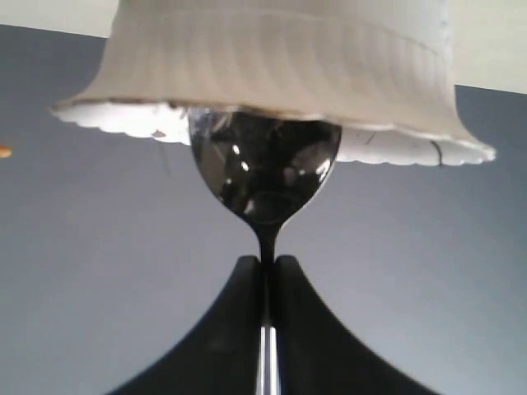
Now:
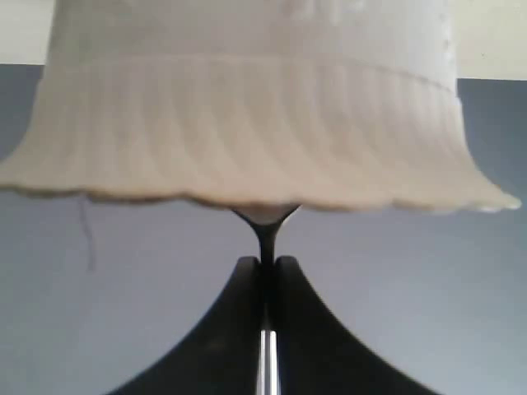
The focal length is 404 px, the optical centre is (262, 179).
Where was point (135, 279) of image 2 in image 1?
[85, 250]
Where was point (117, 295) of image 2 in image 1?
[64, 266]
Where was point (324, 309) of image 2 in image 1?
on the gripper
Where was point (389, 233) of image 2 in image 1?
[339, 216]
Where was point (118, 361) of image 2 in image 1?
[63, 333]
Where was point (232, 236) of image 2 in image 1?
[189, 212]
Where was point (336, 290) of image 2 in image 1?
hidden
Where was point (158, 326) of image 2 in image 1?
[107, 298]
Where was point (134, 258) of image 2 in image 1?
[85, 229]
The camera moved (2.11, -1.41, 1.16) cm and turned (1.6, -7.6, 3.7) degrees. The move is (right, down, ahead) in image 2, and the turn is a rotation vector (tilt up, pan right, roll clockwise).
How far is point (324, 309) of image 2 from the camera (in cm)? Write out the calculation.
Same point in image 1: it moves with the camera, so can't triangulate
Depth ≈ 8.6 cm
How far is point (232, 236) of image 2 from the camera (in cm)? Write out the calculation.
Same point in image 1: (189, 212)
Lens distortion: small
With the camera's turn undone = (189, 212) rotated by (-1.6, 7.6, -3.7) degrees = (246, 226)
Shift in x = 246 - 232 = 14 px
Pixels from centre = 246 - 262 = -16 px
Depth = (focal length · move right - pixels from centre · move ahead) / shift = (404 · 2.11 - (-16) · 1.16) / 14 = (852.44 - (-18.56)) / 14 = 871 / 14 = 62.2 cm
